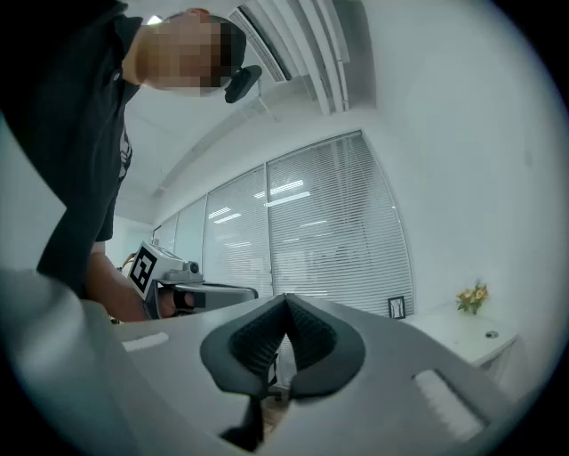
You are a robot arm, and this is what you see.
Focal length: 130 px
What's the camera's distance to the surface at (295, 275), in inches? Just the number. -> 44.4
depth of the surface at (283, 192)
(Unit: inches) Just the number. -> 53.6
What's the distance from my viewpoint to the blinds at (329, 223), in inches? Just the number. -> 43.3
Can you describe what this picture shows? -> A fisheye view past a gripper's dark jaws shows a person in a dark top and cap holding a device in a white room with covered windows, and flowers on a white surface to the right.
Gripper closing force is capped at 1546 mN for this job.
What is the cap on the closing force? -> 1546 mN
Is the surface at (372, 182) nearer to the point the photo was taken from than the surface at (180, 162)? -> yes
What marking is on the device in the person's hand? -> A black and white square marker
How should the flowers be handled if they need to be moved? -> Hold them gently from low down so the blooms aren't crushed.
